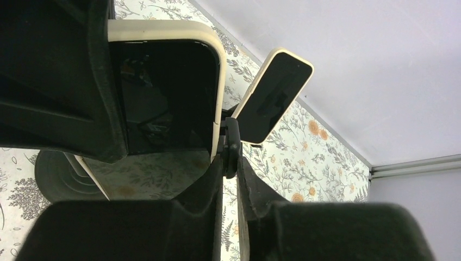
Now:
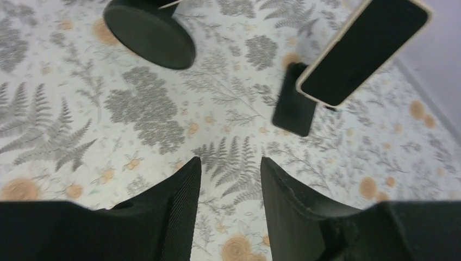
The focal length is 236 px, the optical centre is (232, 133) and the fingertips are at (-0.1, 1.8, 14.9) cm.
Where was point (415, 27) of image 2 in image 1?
[305, 76]
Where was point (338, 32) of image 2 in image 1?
[251, 86]
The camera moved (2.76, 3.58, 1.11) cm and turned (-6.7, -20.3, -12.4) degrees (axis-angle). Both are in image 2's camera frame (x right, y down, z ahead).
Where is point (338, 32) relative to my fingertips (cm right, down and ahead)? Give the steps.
Same point in image 1: (251, 86)
Lens distortion: small
With the camera's turn undone = (251, 86) rotated by (6.7, 20.3, 12.4) degrees = (358, 65)
Shift in y = 65 − 32 = 33 px
Pixels from centre = 65 − 133 = -68 px
Depth = (focal length × move down − pixels from centre × move ahead) / shift = (236 × 3.58 − (-68) × 1.11) / 33 = (844.88 − (-75.48)) / 33 = 920.36 / 33 = 27.9 cm
Right of the camera ≈ 12.6 cm
Down from the camera ≈ -12.1 cm
From the fingertips = (right, down, depth) − fingertips = (12.6, -12.1, 27.9) − (-0.1, 1.8, 14.9) = (12.7, -13.9, 13.0) cm
Would the fingertips close on that exact spot? no
